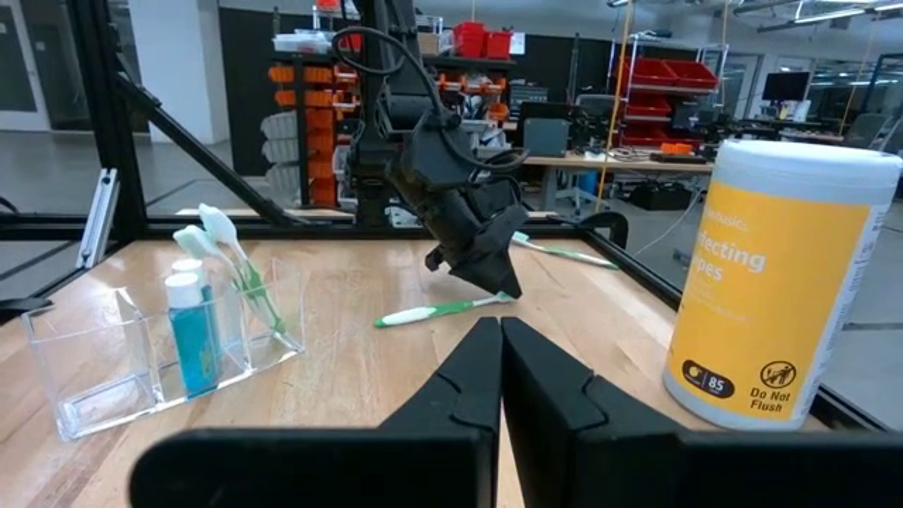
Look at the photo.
Is the white lid at (184, 287) on the gripper's right or left side?
Options: right | left
left
distance gripper fingertips→the green-white toothbrush at (421, 312)?
Options: 0.041 meters | 0.089 meters | 0.404 meters | 0.189 meters
0.404 meters
How far ahead along the tool axis is the white lid at (184, 287) from the TCP?
Options: 0.094 meters | 0.205 meters
0.205 meters
